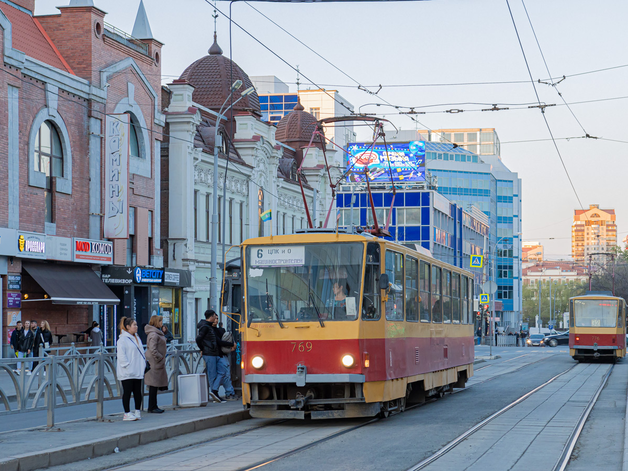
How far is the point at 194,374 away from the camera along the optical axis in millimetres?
16553

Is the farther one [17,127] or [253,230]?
[253,230]

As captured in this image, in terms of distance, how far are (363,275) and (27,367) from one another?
5.24 meters

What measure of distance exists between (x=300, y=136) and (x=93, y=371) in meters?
45.9

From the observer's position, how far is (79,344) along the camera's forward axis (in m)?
32.5

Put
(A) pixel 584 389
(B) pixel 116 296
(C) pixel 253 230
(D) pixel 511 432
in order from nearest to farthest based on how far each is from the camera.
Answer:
(D) pixel 511 432 < (A) pixel 584 389 < (B) pixel 116 296 < (C) pixel 253 230

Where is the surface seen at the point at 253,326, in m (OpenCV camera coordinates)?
(-0.96, 1.42, 14.96)

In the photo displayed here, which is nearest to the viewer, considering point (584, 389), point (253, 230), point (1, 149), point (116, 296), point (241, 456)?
point (241, 456)

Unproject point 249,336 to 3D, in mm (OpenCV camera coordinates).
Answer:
(-1005, 1587, 14951)

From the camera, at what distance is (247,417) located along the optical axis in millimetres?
16042

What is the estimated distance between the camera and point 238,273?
1769cm

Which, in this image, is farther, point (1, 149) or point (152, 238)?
point (152, 238)

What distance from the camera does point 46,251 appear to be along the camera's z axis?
102 ft

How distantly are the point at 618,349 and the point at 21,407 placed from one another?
33.3 meters

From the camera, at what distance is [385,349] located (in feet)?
49.5

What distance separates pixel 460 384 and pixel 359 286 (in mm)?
9610

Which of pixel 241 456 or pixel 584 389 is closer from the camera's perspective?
pixel 241 456

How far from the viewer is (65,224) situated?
107 feet

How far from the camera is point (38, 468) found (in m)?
10.2

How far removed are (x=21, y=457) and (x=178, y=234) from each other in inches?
1200

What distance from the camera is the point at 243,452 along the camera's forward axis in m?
11.6

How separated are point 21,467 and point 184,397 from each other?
6652 mm

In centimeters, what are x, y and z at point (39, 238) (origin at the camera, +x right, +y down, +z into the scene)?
(-885, 9, 3060)
